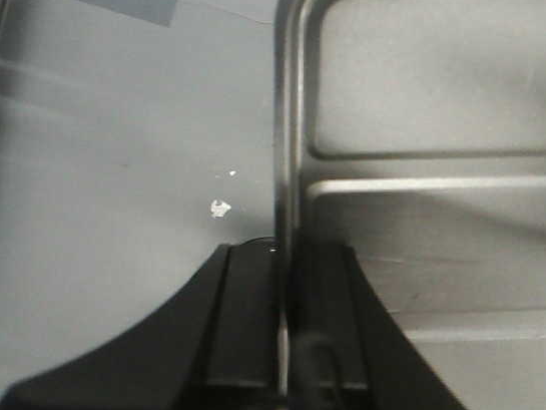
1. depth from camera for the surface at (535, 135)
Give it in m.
0.114
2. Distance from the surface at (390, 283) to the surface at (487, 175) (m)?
0.038
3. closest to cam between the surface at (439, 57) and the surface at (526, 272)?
surface at (439, 57)
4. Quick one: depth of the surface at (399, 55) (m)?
0.108
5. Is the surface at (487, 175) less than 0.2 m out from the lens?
Yes.
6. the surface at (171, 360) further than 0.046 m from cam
Yes.
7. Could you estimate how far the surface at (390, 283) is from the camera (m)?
0.133
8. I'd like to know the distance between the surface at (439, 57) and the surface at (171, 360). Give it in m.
0.084
